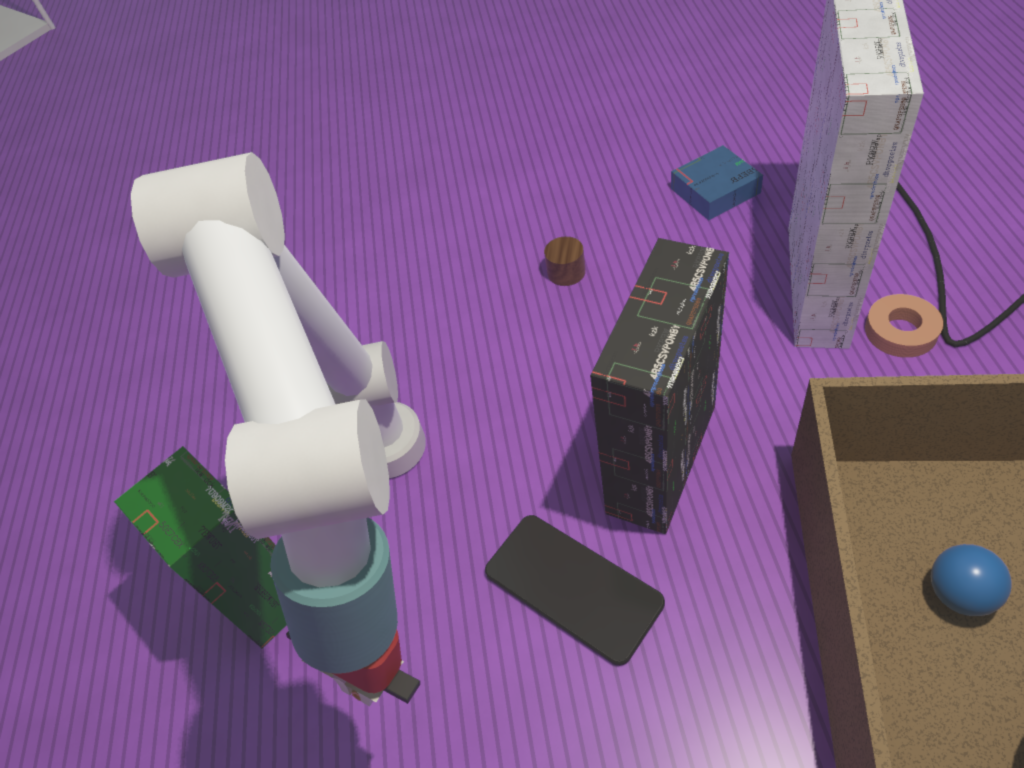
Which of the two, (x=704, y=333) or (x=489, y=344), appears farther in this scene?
(x=489, y=344)

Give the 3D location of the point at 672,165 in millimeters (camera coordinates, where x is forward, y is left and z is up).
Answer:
(1043, -207, 282)

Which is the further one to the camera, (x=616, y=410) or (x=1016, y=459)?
(x=1016, y=459)

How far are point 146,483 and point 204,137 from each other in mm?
783

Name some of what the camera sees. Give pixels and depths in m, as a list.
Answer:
- box (659,382): 0.574 m

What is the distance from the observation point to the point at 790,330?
855 millimetres

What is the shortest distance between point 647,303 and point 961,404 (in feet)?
0.927

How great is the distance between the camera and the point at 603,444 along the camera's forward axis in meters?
0.657

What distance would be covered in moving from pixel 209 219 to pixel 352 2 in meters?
1.175

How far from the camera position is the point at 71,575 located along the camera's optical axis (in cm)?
80.0

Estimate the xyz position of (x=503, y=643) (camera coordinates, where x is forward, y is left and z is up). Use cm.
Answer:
(69.5, 0.7, -22.3)

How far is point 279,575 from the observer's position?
43.4 cm

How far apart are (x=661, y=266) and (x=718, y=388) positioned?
22.5 cm

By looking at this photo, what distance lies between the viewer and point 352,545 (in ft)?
1.373

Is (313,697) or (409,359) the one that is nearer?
(313,697)

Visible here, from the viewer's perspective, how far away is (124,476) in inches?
34.07

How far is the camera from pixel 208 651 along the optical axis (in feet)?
2.396

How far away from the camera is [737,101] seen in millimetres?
1105
